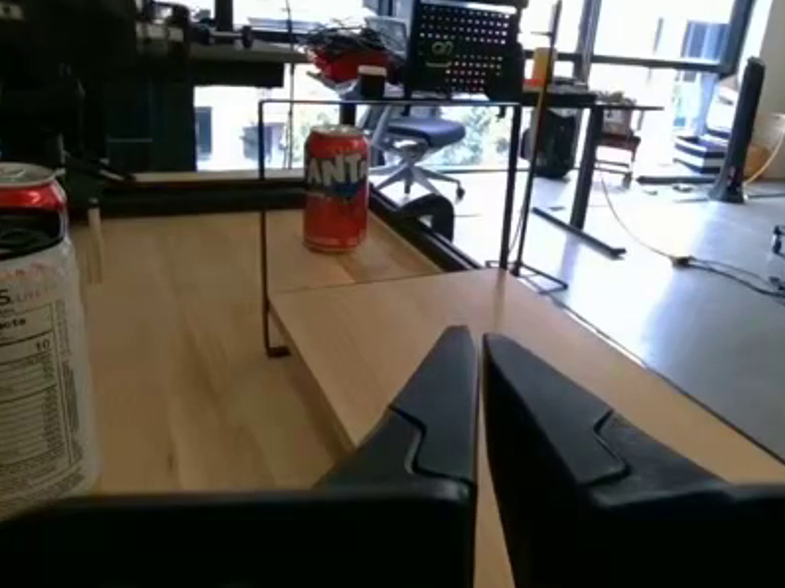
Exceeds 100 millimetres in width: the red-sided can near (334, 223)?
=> no
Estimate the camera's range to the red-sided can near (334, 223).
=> The red-sided can near (334, 223) appears at a camera distance of 638 millimetres.
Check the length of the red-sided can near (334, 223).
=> End to end, the red-sided can near (334, 223) spans about 124 millimetres.
